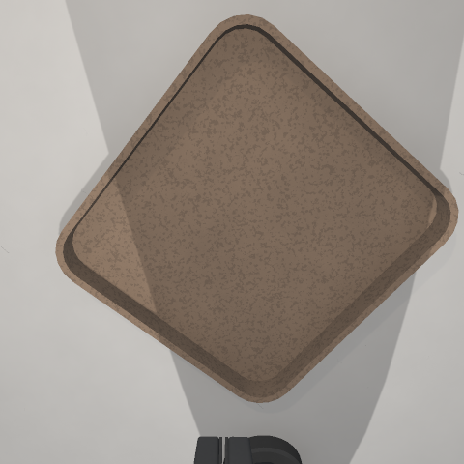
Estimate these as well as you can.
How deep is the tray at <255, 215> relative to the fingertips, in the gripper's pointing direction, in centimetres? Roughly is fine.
29 centimetres

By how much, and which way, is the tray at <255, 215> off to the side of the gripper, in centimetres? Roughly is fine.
right 3 centimetres

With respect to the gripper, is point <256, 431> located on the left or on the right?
right

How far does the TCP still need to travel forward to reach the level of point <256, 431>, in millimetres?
281 millimetres

